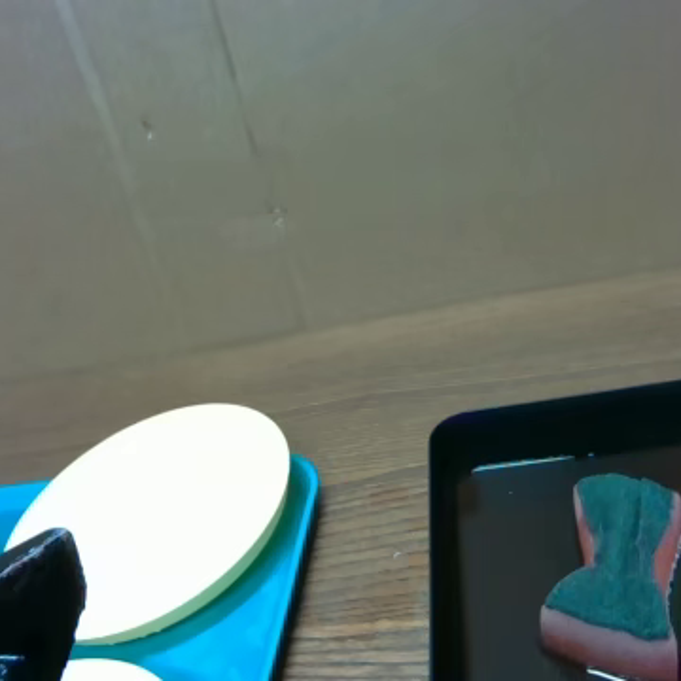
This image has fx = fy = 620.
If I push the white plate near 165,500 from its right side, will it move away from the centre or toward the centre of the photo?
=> away from the centre
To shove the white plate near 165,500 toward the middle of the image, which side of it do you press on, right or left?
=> left
